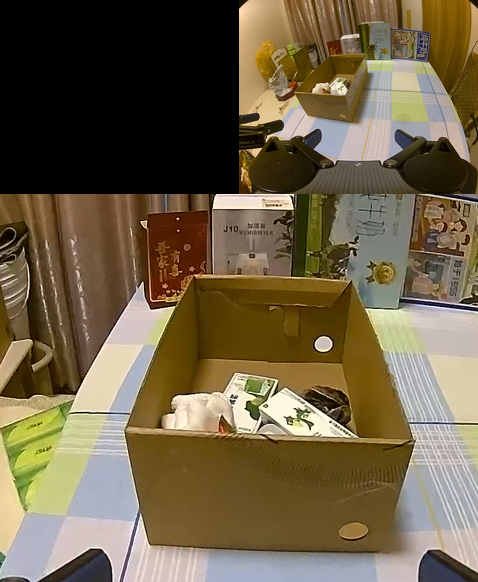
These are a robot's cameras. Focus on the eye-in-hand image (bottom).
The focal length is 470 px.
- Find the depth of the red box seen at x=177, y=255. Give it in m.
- Estimated at 0.783 m.
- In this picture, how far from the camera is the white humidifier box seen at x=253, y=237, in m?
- Close to 0.758 m.
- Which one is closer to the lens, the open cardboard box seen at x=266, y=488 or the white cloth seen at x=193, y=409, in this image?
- The open cardboard box.
